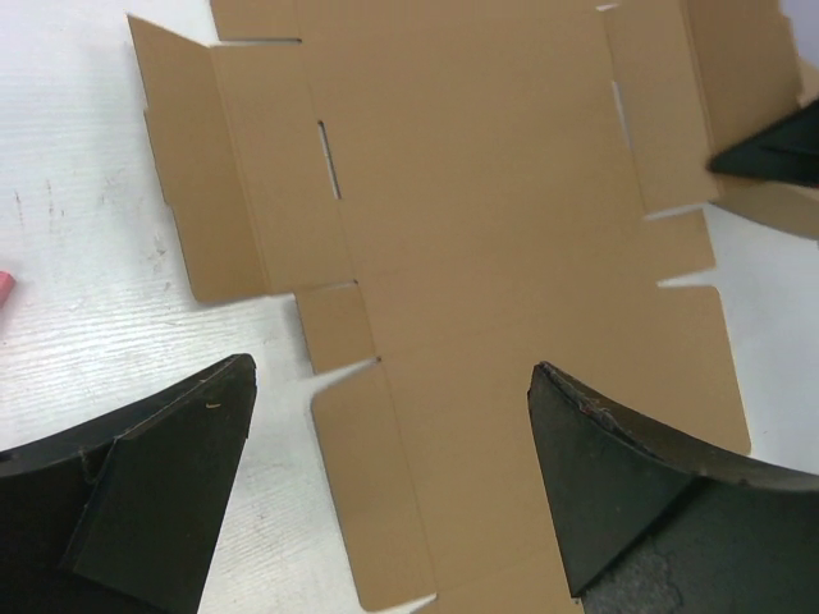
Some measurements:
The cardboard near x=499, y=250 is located 29 cm from the end effector's fingertips.
